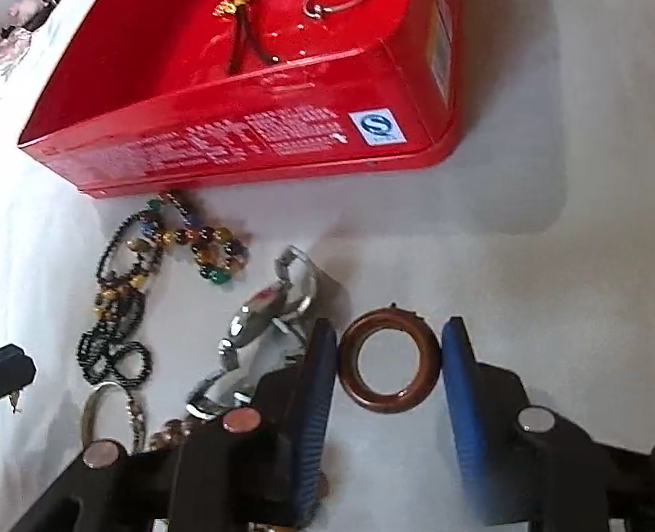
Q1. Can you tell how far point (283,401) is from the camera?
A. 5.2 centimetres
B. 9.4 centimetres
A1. B

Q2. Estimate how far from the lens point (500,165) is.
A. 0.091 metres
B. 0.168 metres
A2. B

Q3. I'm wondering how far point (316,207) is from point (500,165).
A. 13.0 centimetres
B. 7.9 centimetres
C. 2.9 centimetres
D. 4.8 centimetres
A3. B

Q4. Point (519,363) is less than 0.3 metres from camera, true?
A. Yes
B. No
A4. A

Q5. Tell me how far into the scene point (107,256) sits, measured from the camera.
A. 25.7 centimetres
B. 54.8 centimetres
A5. A

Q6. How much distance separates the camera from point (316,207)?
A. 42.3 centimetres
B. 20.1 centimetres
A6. B

